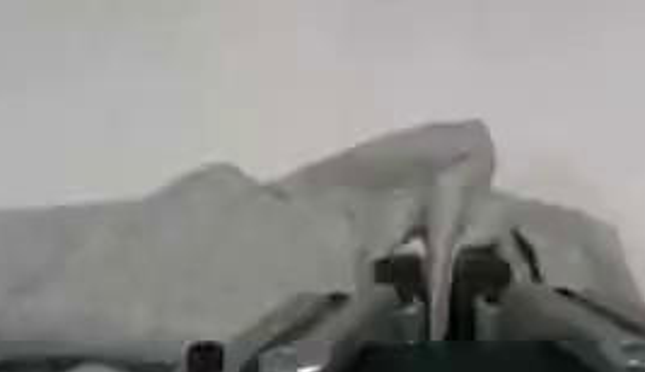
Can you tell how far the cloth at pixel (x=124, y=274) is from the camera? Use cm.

26.2 centimetres

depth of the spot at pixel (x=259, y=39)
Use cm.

46.3 centimetres

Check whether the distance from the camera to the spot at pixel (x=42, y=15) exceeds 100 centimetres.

no

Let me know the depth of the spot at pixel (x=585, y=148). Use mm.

338 millimetres

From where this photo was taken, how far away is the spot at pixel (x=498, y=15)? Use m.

0.481 metres

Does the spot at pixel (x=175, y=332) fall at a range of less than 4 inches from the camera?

no

